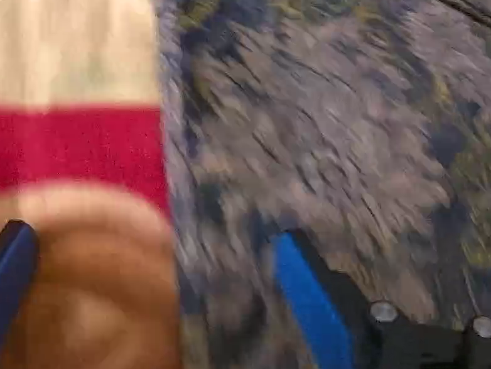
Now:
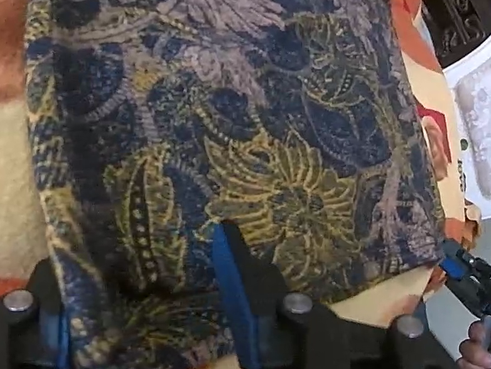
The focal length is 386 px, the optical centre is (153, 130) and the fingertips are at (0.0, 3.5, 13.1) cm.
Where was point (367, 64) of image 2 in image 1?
out of view
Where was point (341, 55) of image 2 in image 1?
out of view
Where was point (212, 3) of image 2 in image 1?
[375, 209]
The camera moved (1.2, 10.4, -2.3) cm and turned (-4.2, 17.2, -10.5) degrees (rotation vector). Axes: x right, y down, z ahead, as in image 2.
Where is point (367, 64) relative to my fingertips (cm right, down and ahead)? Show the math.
In image 1: out of view, so can't triangulate
Depth ~ 28.3 cm
Right of the camera ~ 17.8 cm
Down from the camera ~ -5.5 cm
Offset = (right, down, depth) - fingertips = (17.8, -5.5, 28.3) - (0.0, 3.5, 13.1) = (17.8, -9.0, 15.2) cm
Is that point where the fingertips would close? no
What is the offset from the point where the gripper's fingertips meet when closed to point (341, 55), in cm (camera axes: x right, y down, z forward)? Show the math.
In image 1: out of view, so can't triangulate
Depth ~ 25.4 cm
Right of the camera ~ 13.7 cm
Down from the camera ~ -5.5 cm
Offset = (right, down, depth) - fingertips = (13.7, -5.5, 25.4) - (0.0, 3.5, 13.1) = (13.7, -9.0, 12.3) cm
Is that point where the fingertips would close? no
